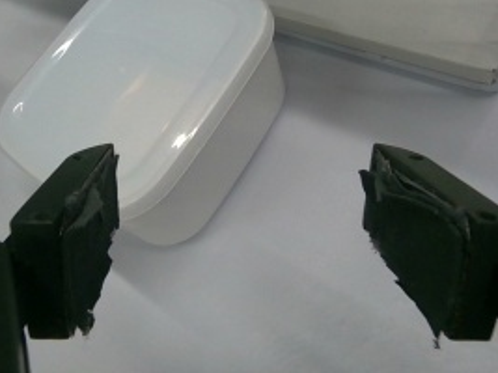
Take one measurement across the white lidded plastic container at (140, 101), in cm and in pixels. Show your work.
Physical span ≈ 12.2 cm
Opposite edges: (61, 31), (252, 155)
Span in pixels = √((252 - 61)² + (155 - 31)²) = 228 px
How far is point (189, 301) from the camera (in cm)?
19.2
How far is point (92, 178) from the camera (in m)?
0.089
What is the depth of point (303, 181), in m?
0.201
